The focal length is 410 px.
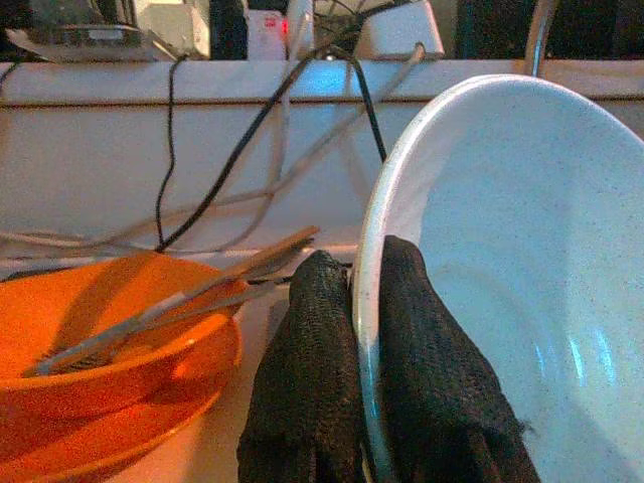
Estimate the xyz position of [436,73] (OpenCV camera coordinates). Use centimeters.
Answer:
(11.6, -18.0, 42.6)

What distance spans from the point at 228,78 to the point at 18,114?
214 millimetres

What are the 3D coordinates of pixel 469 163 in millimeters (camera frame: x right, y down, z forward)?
(48, -28, 136)

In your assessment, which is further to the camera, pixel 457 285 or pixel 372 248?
pixel 457 285

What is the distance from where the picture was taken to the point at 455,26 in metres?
0.538

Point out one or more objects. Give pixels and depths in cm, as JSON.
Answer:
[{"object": "white bowl", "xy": [502, 262], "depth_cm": 16.1}]

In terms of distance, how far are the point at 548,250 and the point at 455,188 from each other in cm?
5.4

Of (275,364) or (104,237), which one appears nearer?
(275,364)

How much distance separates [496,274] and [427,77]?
32.7 centimetres

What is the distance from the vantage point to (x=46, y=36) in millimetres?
352

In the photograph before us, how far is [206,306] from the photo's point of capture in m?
0.301

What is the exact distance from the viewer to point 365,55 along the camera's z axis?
411 mm

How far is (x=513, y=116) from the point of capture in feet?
0.422

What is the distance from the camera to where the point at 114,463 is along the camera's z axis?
209 millimetres

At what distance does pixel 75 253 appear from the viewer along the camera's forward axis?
442 millimetres

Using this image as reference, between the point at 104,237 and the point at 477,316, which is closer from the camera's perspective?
the point at 477,316

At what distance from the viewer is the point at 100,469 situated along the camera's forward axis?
207 mm

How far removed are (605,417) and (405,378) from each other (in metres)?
0.134
